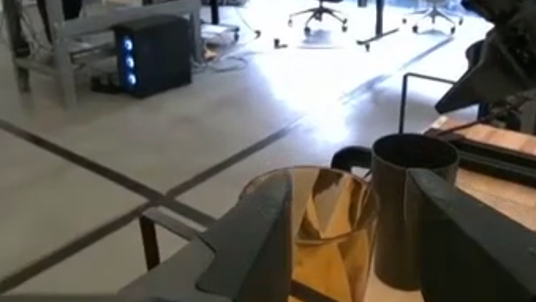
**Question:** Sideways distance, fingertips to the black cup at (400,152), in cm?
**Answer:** right by 8.4 cm

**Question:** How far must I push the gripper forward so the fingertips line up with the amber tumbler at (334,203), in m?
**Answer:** around 0.219 m

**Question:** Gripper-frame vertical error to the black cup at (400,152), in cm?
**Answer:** down by 15.1 cm

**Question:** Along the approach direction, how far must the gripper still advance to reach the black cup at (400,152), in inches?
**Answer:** around 13.4 in

